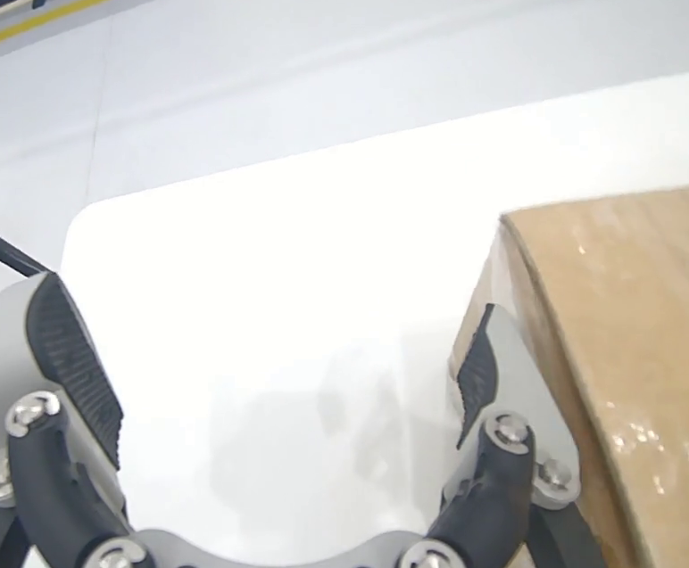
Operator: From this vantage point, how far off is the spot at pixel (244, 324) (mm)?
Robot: Maybe 304 millimetres.
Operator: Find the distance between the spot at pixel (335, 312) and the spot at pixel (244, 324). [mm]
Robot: Around 66 millimetres.
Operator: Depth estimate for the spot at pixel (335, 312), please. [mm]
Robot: Maybe 300 millimetres.
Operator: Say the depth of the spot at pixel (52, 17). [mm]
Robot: About 1692 millimetres from the camera.
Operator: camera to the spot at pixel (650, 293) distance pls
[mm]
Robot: It's 120 millimetres away.
